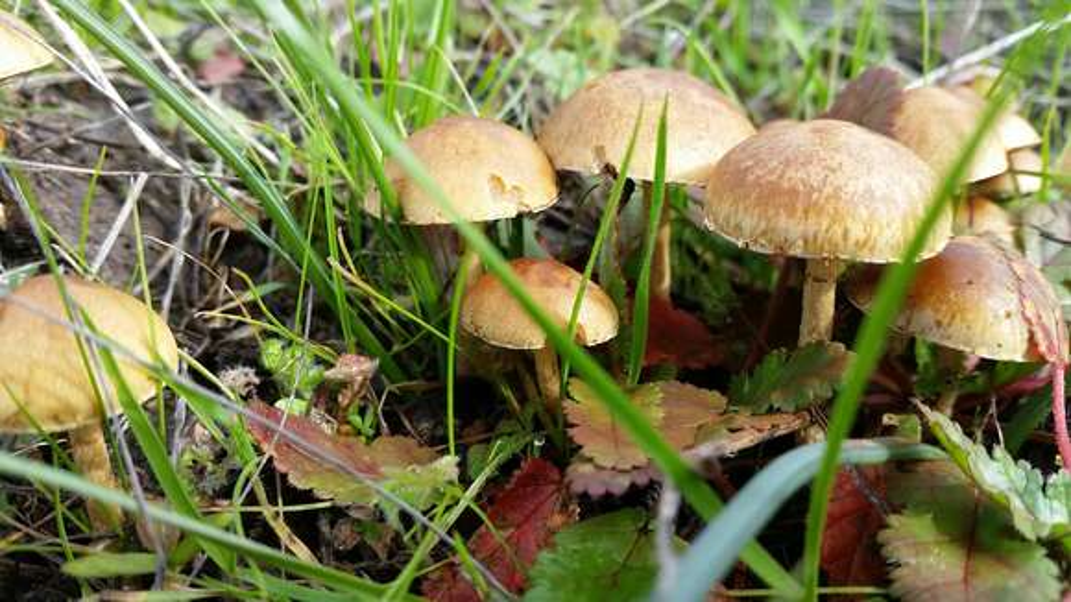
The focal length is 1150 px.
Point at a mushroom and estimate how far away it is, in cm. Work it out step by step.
Location: (613, 128)
Endpoints: (547, 119), (750, 135)
Size in the image = √((750 − 547)² + (135 − 119)²) = 204 px
Real size ≈ 3.9 cm
Distance from the camera = focal length × real size / size in the image = 1150 × 3.9 / 204 = 22.0 cm
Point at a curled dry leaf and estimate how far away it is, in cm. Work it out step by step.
Location: (353, 455)
Endpoints: (250, 433), (455, 481)
Size in the image = √((455 − 250)² + (481 − 433)²) = 211 px
Real size ≈ 3.6 cm
Distance from the camera = focal length × real size / size in the image = 1150 × 3.6 / 211 = 19.6 cm
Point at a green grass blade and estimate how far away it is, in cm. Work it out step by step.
Location: (647, 253)
Endpoints: (632, 383), (665, 98)
Size in the image = √((665 − 632)² + (383 − 98)²) = 287 px
Real size ≈ 5.1 cm
Distance from the camera = focal length × real size / size in the image = 1150 × 5.1 / 287 = 20.4 cm
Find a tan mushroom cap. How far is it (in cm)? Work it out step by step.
Location: (822, 194)
Endpoints: (708, 185), (950, 211)
Size in the image = √((950 − 708)² + (211 − 185)²) = 243 px
Real size ≈ 4.1 cm
Distance from the camera = focal length × real size / size in the image = 1150 × 4.1 / 243 = 19.4 cm
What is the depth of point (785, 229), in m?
0.190
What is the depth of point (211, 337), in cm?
24.2
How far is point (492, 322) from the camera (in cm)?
20.5
